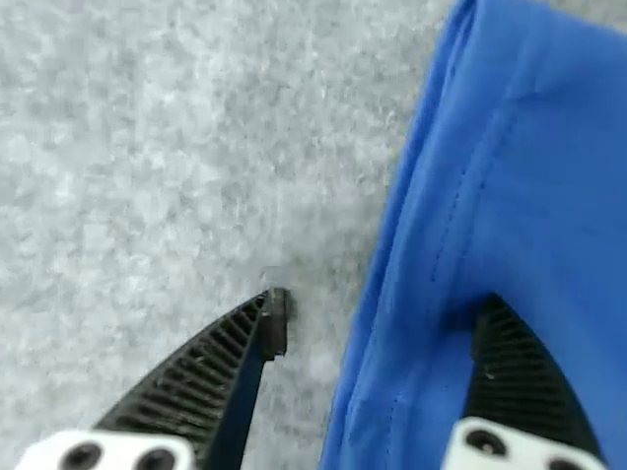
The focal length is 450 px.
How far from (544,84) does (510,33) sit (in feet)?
0.048

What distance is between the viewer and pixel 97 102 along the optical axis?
0.107 metres

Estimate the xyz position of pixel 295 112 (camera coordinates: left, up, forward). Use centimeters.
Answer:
(0.4, 3.0, 10.8)

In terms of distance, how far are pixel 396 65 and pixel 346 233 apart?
42mm

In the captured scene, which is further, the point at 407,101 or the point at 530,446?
the point at 407,101

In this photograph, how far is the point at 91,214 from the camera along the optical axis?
114 mm

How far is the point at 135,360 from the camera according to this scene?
0.126 meters

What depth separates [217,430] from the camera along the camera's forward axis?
80 millimetres

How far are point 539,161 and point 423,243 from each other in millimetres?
35

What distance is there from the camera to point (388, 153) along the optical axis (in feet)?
0.365

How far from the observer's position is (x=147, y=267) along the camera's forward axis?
11.8 cm

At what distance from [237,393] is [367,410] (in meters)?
0.049

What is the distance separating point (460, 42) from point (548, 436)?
0.274 ft

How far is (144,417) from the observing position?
0.274ft

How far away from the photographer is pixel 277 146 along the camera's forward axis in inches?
4.34

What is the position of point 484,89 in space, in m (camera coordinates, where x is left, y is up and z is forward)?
(-0.040, 0.034, 0.107)

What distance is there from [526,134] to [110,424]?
0.111 meters

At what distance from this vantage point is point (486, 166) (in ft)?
0.371

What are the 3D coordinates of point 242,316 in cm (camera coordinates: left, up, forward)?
(1.8, -2.0, 11.1)

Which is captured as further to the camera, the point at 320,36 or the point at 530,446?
the point at 320,36

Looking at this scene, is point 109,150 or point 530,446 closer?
point 530,446
